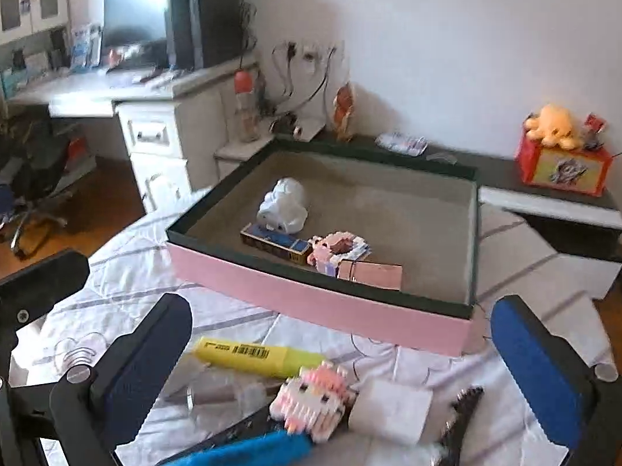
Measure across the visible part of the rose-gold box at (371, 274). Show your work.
Physical size ≈ 5.0 cm
Opposite edges: (340, 271), (401, 278)
Size in the image = √((401 − 340)² + (278 − 271)²) = 61 px
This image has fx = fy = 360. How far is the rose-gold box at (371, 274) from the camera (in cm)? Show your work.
Depth = focal length × physical size ÷ size in the image = 360 × 5.0 ÷ 61 = 29.5 cm
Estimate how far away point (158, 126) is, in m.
1.041
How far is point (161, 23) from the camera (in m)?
1.263
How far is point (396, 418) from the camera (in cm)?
19.7
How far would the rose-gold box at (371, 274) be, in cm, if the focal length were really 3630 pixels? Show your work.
Depth = focal length × physical size ÷ size in the image = 3630 × 5.0 ÷ 61 = 297.5 cm
